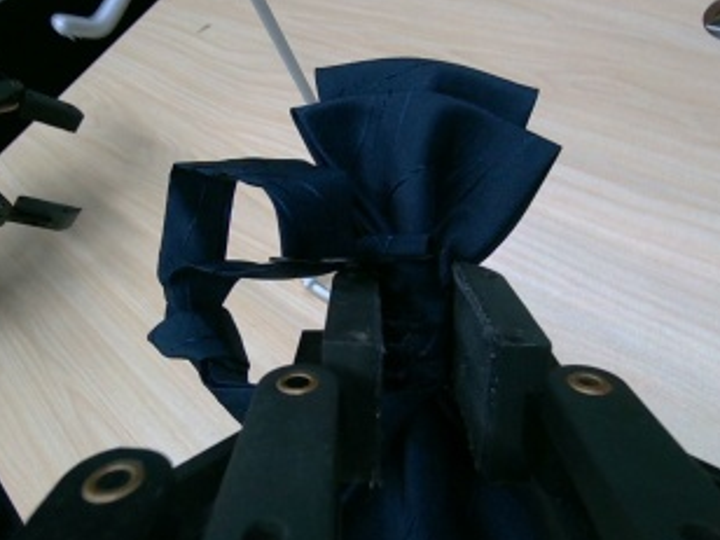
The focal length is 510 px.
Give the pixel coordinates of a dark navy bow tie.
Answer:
[407, 169]

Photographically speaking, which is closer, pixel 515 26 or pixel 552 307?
pixel 552 307

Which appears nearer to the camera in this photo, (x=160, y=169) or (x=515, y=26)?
(x=515, y=26)

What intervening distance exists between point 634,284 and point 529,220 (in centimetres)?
6.7

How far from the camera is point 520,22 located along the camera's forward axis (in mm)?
373

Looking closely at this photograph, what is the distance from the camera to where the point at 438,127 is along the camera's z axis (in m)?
0.10

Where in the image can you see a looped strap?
(197,274)

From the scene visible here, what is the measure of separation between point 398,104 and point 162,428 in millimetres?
277

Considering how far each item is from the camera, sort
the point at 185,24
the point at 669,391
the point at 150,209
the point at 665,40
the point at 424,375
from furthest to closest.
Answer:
1. the point at 185,24
2. the point at 150,209
3. the point at 665,40
4. the point at 669,391
5. the point at 424,375

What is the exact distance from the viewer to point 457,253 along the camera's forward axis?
0.11m

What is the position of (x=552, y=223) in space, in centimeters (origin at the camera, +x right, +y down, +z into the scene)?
(11.1, -2.7, 29.0)

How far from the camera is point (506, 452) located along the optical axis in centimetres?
7.8

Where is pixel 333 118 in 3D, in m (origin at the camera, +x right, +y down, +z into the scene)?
(-0.006, -0.032, 0.109)

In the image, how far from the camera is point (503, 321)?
0.08 meters

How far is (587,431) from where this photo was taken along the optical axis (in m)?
0.06

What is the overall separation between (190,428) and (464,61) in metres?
0.31

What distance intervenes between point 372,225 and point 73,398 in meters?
0.32

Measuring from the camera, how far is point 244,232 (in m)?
0.37

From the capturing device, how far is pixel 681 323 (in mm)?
243
